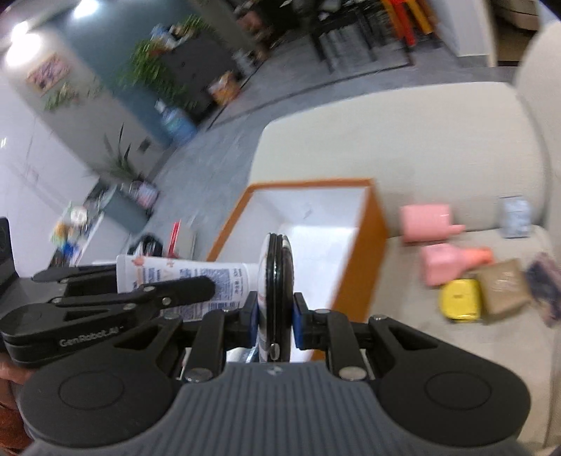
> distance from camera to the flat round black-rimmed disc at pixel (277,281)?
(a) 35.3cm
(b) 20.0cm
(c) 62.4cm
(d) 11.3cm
d
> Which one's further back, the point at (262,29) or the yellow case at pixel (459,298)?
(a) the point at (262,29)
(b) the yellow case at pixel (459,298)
a
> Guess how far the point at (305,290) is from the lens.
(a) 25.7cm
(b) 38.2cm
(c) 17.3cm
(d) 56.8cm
b
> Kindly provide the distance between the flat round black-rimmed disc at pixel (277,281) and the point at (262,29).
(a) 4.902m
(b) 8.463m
a
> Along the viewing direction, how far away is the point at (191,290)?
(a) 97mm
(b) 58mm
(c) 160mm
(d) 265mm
c
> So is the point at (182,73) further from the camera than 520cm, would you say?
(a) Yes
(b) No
b
